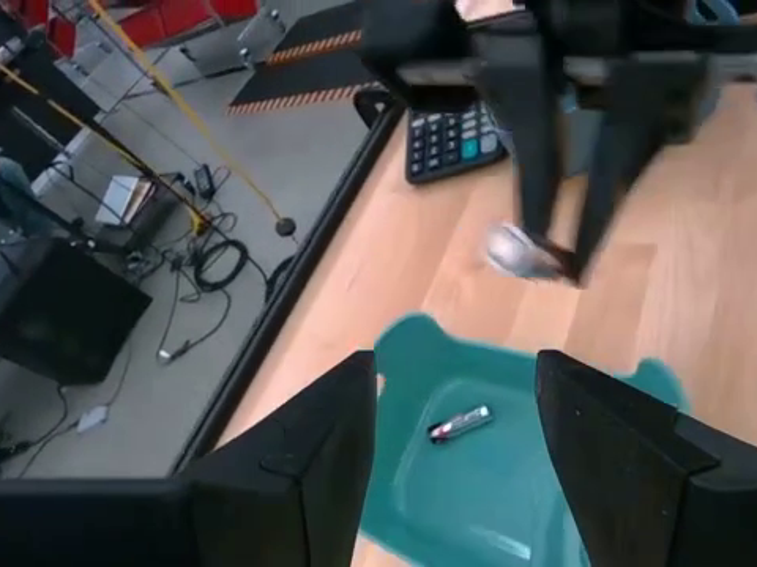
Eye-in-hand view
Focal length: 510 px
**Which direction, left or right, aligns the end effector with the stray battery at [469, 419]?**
right

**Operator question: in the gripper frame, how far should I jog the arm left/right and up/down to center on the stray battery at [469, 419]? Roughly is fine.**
right by 3 cm, down by 17 cm

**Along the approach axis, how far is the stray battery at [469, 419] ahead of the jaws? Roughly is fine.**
23 cm

